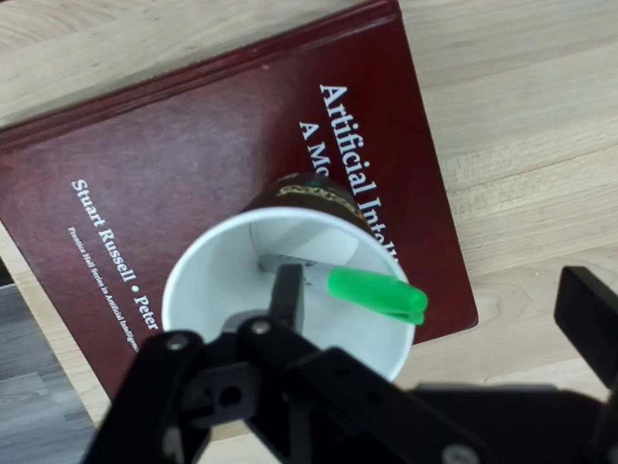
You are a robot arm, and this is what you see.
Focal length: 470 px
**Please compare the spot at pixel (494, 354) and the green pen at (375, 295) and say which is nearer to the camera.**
green pen at (375, 295)

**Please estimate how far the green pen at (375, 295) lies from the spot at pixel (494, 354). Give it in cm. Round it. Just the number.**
22

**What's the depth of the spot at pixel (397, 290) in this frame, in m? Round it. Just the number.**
0.15

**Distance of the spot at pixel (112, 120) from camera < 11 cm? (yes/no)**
No.

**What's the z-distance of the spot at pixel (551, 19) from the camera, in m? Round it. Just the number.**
0.26

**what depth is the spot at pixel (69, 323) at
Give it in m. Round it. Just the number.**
0.30

